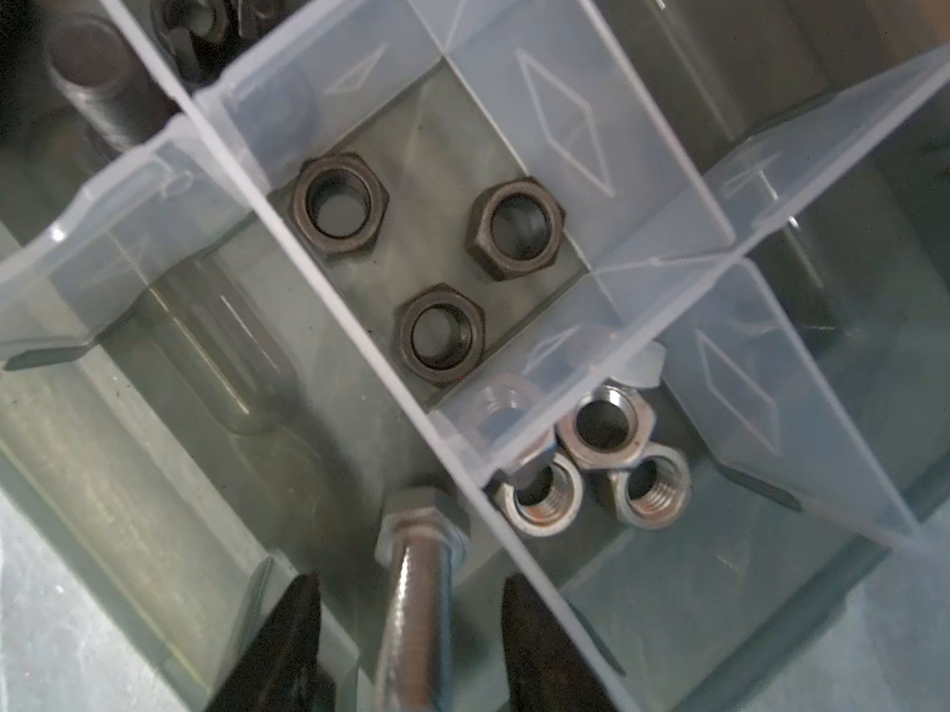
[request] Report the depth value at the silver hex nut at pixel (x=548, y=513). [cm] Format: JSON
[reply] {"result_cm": 13.3}
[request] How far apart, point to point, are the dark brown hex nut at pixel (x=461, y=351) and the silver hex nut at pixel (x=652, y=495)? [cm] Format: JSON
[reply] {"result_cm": 7.2}
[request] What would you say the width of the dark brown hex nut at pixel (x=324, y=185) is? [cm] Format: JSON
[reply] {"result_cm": 2.3}
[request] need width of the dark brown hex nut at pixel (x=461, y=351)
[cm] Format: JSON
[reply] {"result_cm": 2.4}
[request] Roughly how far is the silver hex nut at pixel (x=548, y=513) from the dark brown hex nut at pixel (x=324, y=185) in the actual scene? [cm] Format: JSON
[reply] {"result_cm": 10.5}
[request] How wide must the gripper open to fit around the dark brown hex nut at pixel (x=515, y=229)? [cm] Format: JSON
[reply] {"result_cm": 2.7}
